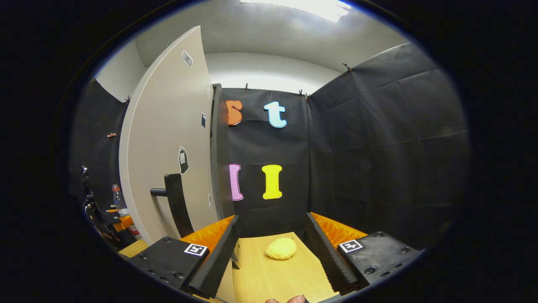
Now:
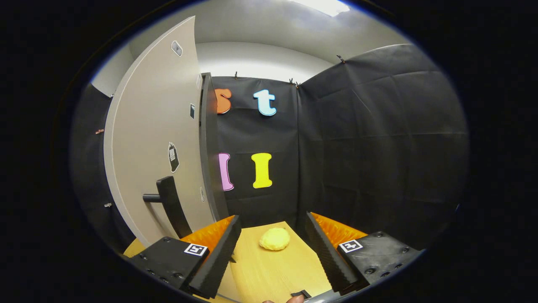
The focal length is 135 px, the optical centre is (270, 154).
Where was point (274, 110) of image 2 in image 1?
[284, 122]
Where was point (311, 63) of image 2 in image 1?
[319, 73]
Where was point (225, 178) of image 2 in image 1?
[234, 188]
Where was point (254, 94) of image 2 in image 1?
[265, 106]
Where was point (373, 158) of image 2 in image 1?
[383, 167]
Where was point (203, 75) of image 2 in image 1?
[214, 85]
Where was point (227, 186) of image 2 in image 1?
[237, 196]
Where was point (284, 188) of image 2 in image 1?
[294, 199]
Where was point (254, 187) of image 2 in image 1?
[264, 198]
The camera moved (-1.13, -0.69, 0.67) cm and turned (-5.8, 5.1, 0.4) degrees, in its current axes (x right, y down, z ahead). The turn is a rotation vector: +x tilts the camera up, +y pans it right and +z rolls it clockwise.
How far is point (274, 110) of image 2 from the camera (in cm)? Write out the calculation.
Match in image 1: (284, 122)
Lens distortion: too large to triangulate
Depth ~ 108.6 cm
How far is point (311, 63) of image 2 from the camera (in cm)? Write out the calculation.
Match in image 1: (319, 73)
Lens distortion: too large to triangulate
Depth ~ 134.4 cm
